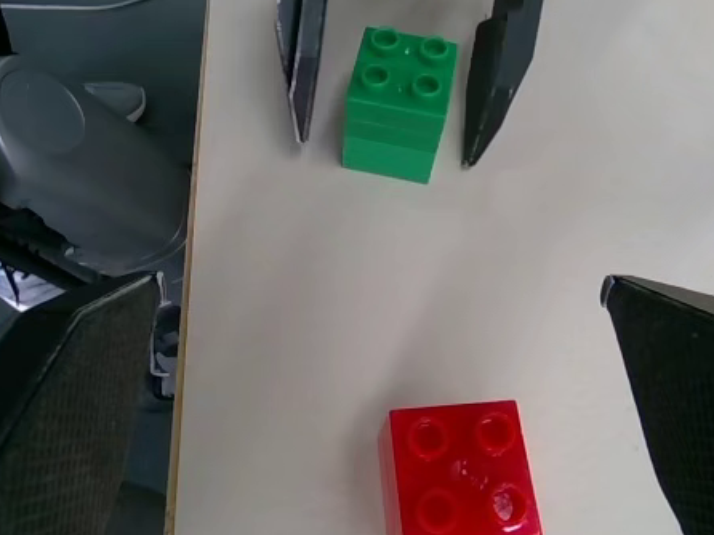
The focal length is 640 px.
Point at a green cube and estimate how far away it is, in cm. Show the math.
Pixel: (402, 82)
Endpoints: (383, 173), (410, 36)
Span in pixels = √((410 − 383)² + (173 − 36)²) = 140 px
Real span ≈ 4.5 cm
Distance = focal length × real span / span in pixels = 640 × 4.5 / 140 = 20.6 cm
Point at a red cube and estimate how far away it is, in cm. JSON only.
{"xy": [455, 458], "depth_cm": 14.6}
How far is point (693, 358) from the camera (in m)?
0.078
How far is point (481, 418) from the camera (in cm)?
14.8
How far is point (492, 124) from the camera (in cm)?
21.5
